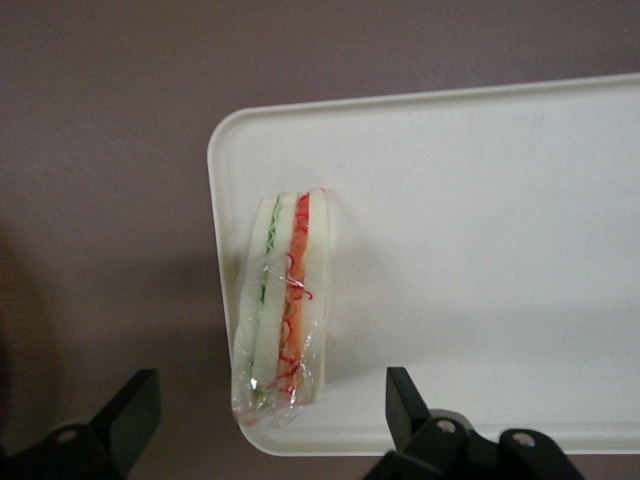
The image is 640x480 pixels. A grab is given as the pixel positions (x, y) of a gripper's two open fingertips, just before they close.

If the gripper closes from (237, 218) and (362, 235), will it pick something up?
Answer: No

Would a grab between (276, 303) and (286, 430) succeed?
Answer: No

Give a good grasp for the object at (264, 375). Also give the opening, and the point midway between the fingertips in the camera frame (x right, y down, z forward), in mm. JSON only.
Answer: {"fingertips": [[229, 338], [327, 333]], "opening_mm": 59, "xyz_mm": [-27, 54, 229]}

